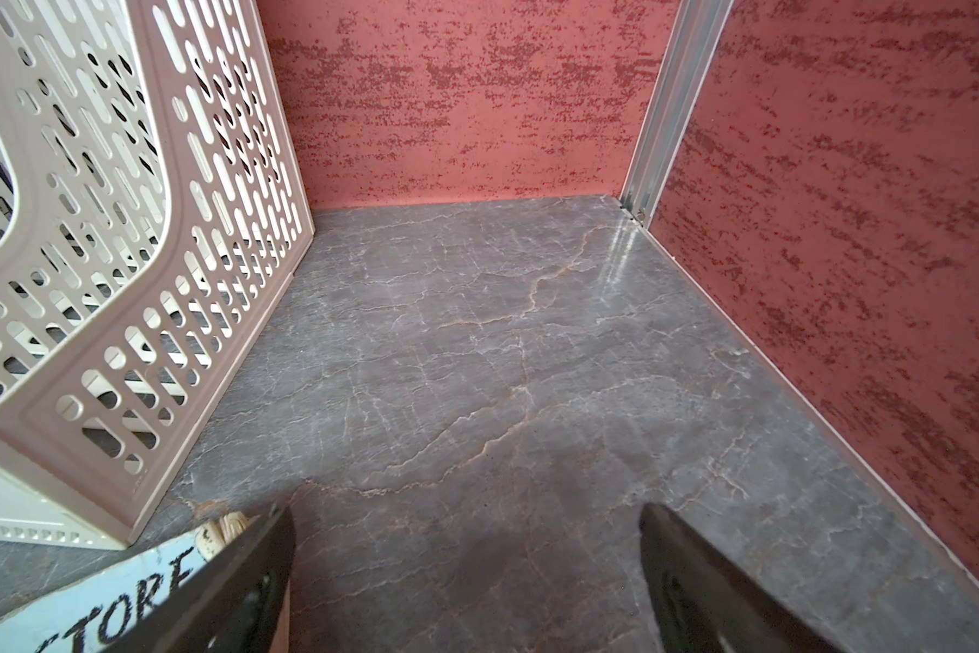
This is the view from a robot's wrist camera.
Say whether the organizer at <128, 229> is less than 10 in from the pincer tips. no
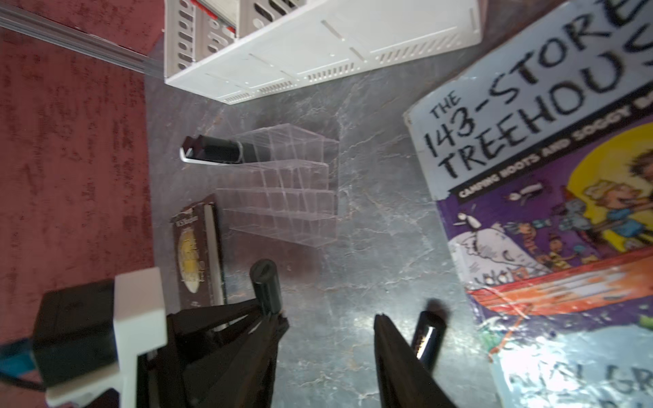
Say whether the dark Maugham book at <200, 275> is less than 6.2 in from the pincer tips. no
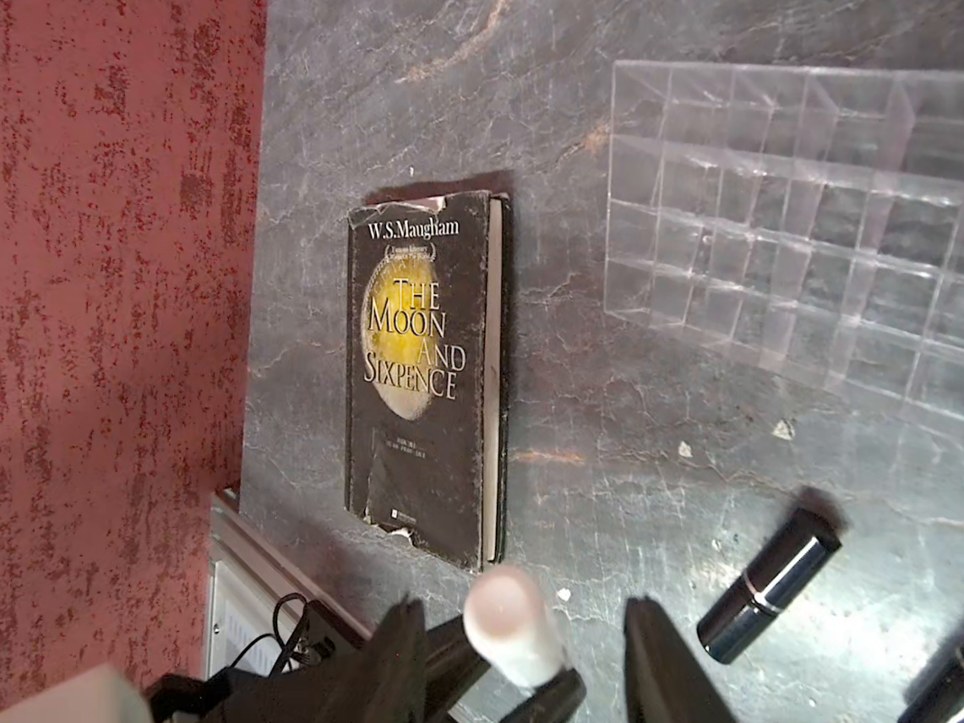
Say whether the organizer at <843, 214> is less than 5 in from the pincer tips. no
